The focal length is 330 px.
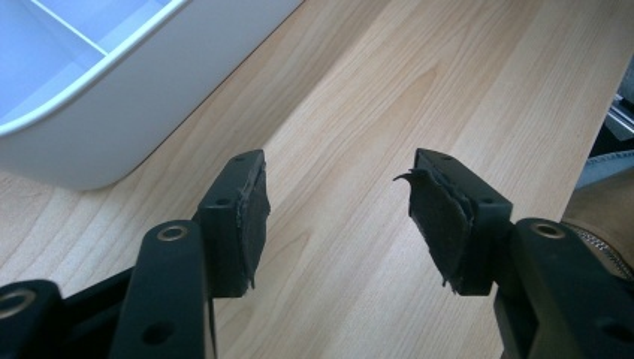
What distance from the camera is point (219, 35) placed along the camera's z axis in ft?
0.500

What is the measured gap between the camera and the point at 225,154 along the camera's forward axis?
184 mm

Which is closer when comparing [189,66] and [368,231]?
[189,66]

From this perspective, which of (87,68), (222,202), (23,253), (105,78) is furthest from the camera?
(87,68)

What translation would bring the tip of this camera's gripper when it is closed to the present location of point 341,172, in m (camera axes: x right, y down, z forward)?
(0.005, -0.012, 0.078)

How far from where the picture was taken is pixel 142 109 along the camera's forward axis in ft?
0.458

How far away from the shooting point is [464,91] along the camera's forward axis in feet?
0.725

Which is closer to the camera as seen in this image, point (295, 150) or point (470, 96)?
point (295, 150)

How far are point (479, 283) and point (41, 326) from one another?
0.091 meters

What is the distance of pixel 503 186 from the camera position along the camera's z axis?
20.6 centimetres

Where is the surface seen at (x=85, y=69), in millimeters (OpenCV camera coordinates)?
(-131, -63, 183)

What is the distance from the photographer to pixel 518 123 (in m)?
0.221

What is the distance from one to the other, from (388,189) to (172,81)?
0.418 feet

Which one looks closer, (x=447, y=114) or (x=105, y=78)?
(x=105, y=78)

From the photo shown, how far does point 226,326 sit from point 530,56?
273mm

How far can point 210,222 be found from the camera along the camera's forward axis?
0.243 ft

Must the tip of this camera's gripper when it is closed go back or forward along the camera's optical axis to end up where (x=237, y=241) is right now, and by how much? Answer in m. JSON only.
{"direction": "back", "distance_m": 0.038}

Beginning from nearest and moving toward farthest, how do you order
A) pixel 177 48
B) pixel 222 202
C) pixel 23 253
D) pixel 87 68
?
1. pixel 222 202
2. pixel 177 48
3. pixel 23 253
4. pixel 87 68

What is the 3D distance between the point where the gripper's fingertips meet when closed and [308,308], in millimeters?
82

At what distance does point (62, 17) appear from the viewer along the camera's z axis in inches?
7.27

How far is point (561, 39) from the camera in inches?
9.79

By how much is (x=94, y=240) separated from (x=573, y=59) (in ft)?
1.118

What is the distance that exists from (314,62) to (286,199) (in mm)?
93

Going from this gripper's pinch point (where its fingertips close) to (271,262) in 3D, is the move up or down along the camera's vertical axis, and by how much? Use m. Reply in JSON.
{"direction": "down", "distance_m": 0.036}

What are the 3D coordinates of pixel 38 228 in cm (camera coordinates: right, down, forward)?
(-13.9, 2.4, 16.0)

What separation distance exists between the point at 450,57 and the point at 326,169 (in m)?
0.125

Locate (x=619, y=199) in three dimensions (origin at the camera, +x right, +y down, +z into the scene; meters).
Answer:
(0.220, 0.014, 0.235)
